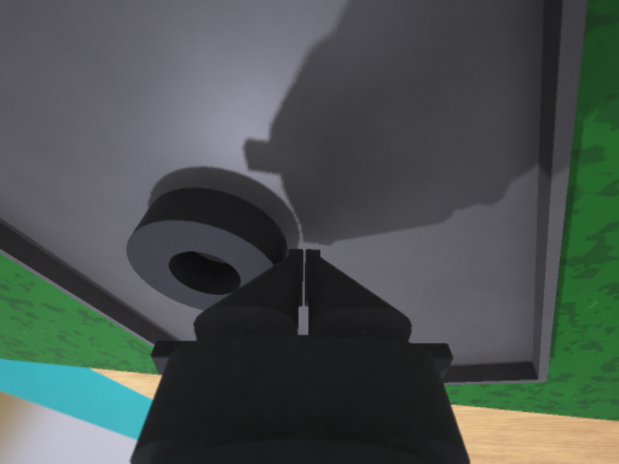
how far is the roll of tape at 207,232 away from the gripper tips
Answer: 43 millimetres from the fingertips.
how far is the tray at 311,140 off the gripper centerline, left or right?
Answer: Roughly 3 millimetres to the right for the tray at 311,140.
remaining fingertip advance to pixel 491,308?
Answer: 7 millimetres.
